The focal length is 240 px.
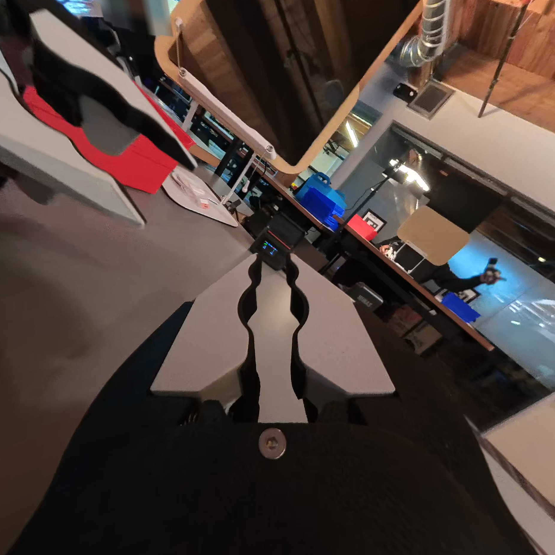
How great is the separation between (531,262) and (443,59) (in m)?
2.808

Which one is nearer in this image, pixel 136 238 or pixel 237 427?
pixel 237 427

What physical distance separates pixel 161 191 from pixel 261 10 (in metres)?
0.368

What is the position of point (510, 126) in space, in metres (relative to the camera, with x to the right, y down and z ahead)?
(2.796, -1.809, 2.912)

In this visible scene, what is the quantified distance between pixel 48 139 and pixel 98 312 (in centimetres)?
10.8

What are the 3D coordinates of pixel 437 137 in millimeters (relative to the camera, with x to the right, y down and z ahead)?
(2180, -1891, 3286)

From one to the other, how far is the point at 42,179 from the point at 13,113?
1.06 inches

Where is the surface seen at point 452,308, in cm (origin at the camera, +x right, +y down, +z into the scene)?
(120.4, 21.7, 166.0)

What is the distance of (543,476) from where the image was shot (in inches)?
109.68

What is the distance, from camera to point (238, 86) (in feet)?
1.436

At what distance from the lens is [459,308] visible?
5.372 ft

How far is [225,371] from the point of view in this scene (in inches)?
2.70

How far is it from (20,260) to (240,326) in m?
0.179

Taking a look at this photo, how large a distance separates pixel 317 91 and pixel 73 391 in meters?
0.564

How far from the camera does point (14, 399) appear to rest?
10.9cm

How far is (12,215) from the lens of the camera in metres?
0.181

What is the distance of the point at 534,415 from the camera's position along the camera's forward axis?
282.0 cm

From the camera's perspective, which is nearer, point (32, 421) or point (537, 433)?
point (32, 421)

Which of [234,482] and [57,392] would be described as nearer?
[234,482]

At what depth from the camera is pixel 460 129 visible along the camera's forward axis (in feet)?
10.352

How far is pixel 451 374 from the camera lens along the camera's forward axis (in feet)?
10.808

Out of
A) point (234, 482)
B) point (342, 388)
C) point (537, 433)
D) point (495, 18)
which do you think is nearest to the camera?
point (234, 482)

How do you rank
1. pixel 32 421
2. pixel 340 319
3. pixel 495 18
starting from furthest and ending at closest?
pixel 495 18 > pixel 32 421 > pixel 340 319
